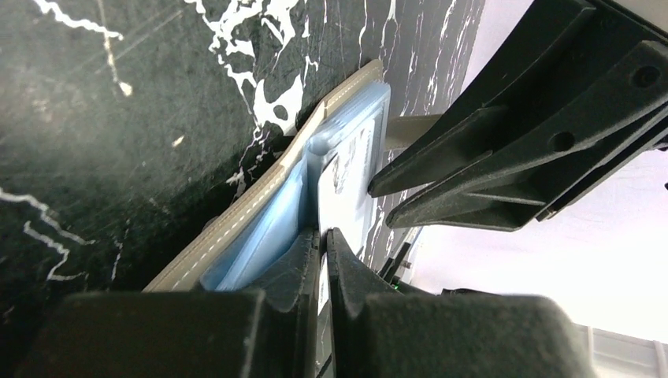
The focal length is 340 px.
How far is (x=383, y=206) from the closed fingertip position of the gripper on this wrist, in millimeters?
158

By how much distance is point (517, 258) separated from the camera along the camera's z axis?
2.140 feet

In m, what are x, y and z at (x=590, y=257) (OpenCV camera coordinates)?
(0.456, 0.114, 0.585)

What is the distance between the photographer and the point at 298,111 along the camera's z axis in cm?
12.6

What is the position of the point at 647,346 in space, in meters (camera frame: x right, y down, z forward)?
(0.317, 0.154, 0.335)

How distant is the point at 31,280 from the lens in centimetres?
6.2

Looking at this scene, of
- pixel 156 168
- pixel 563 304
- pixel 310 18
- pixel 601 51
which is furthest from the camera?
pixel 563 304

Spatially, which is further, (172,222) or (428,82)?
(428,82)

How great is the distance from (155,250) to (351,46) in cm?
11.4

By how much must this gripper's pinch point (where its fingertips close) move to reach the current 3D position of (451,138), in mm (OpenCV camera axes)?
(63, -44, 16)

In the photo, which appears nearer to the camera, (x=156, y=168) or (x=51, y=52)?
(x=51, y=52)

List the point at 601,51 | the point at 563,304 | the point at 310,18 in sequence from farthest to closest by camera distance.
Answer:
the point at 563,304 → the point at 601,51 → the point at 310,18

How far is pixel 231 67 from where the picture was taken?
9.0cm

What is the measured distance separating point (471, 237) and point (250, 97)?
67.1 cm

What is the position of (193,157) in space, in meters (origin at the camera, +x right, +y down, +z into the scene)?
(-0.035, -0.009, 0.088)

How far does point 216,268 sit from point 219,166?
0.029 m

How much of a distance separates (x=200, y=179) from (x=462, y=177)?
0.112 m

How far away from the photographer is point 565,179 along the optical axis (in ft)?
0.528

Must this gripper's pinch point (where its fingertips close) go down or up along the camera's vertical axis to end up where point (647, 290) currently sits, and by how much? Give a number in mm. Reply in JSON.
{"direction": "down", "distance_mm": 146}

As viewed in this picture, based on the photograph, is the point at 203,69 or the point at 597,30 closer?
the point at 203,69

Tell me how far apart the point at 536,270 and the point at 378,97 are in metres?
0.644

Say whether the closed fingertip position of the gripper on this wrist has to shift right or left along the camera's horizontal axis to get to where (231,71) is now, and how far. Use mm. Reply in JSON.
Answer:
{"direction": "left", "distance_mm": 23}

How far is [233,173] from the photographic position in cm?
10.4

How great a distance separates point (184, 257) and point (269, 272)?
2.2cm

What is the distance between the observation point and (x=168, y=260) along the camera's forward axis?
0.299 ft

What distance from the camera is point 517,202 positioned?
0.560 ft

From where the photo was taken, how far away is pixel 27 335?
65 millimetres
